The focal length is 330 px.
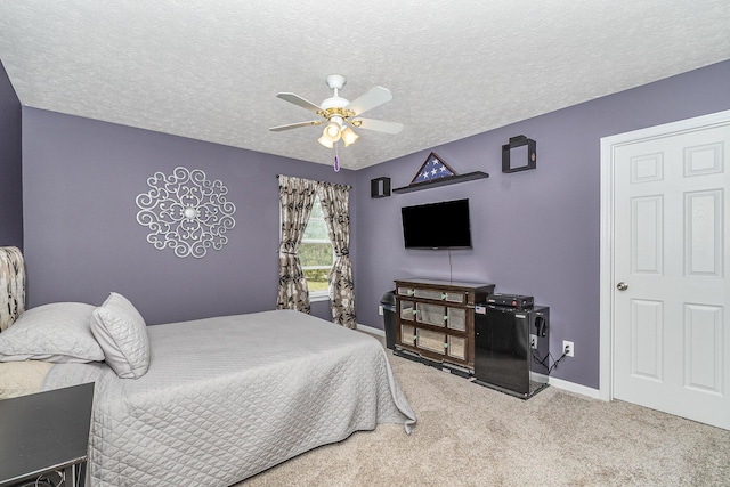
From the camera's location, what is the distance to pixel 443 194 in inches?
160

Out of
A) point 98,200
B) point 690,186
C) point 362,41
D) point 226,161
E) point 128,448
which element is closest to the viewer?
point 128,448

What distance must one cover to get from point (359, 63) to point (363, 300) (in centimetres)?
362

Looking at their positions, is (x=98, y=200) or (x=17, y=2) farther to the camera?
(x=98, y=200)

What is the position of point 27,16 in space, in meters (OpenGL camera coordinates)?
(-1.80, 1.21, -1.78)

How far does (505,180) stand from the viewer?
344cm

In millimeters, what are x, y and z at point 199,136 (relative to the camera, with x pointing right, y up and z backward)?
(-1843, 1191, -3695)

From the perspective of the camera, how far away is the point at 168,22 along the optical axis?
182cm

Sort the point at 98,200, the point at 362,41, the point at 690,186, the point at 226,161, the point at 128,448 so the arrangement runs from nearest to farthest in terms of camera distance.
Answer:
1. the point at 128,448
2. the point at 362,41
3. the point at 690,186
4. the point at 98,200
5. the point at 226,161

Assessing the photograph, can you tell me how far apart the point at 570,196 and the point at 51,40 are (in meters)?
3.91

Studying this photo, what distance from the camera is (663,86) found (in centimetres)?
249

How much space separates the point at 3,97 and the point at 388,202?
12.3 ft

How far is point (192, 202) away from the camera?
3.75 m

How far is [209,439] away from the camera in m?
1.69

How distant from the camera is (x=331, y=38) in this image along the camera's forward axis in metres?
1.95

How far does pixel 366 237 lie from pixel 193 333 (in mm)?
2970

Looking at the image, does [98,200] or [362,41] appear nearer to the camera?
[362,41]

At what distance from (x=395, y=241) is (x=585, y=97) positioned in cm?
263

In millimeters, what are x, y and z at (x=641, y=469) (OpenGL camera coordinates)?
(1585, -1294, -1906)

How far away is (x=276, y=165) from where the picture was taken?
175 inches

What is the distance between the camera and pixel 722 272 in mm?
2299

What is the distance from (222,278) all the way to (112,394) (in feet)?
8.36

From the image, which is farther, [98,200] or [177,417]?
[98,200]
